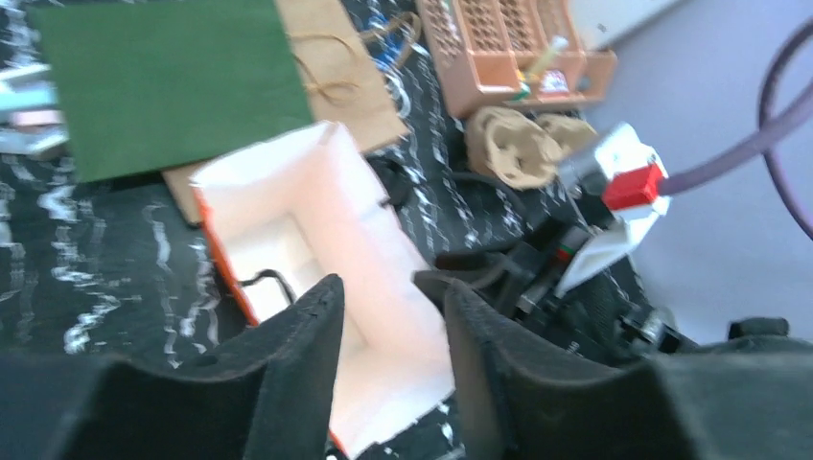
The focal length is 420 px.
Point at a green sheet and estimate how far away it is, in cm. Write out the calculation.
Location: (176, 76)
Endpoints: (58, 97), (289, 48)
Size in the image = √((289 - 58)² + (97 - 48)²) = 236 px
Real size ≈ 26.1 cm
Depth = focal length · real size / size in the image = 420 · 26.1 / 236 = 46.4 cm
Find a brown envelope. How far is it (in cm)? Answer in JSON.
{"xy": [351, 114], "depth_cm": 56.4}
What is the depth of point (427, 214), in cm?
63.5
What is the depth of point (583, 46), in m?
0.742
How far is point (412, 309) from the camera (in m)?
0.355
